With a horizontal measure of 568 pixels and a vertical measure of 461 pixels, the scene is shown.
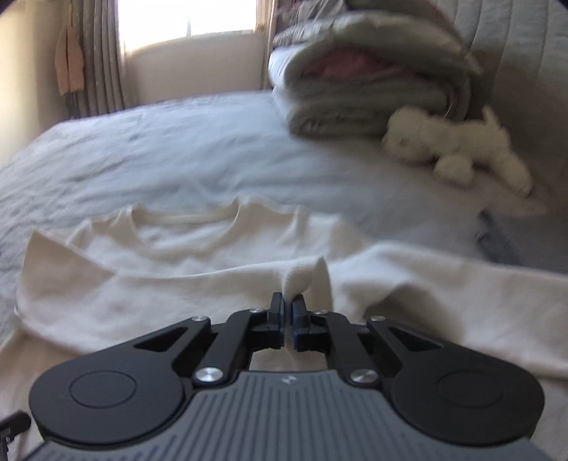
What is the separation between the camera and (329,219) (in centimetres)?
28.6

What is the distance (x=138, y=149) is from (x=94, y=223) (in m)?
0.370

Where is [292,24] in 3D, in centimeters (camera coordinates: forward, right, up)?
(80.8, 2.3, 84.7)

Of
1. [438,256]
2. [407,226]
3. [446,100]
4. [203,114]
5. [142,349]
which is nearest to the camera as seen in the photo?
[142,349]

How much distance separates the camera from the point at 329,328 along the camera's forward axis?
88 millimetres

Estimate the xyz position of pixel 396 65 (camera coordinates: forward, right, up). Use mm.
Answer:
(505, 267, 416)

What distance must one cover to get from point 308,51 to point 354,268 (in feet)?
1.701

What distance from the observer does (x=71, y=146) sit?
2.318ft

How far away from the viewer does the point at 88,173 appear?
18.31 inches

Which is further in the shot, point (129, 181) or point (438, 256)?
point (129, 181)

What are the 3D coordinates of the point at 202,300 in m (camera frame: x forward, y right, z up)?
(0.188, -0.064, -0.049)

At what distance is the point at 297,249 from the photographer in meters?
0.260

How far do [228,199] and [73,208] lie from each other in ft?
0.943

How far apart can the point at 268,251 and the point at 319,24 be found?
643 mm

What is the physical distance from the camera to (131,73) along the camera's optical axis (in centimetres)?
178.2

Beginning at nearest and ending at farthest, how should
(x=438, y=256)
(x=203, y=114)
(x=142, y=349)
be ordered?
(x=142, y=349) → (x=438, y=256) → (x=203, y=114)

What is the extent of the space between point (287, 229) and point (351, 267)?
8.6cm

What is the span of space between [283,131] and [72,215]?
494 millimetres

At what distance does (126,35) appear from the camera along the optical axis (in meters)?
1.542

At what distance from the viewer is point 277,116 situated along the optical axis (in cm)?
75.5

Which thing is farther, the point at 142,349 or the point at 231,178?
the point at 231,178

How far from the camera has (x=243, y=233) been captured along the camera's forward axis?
280 millimetres

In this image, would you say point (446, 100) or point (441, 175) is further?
point (446, 100)
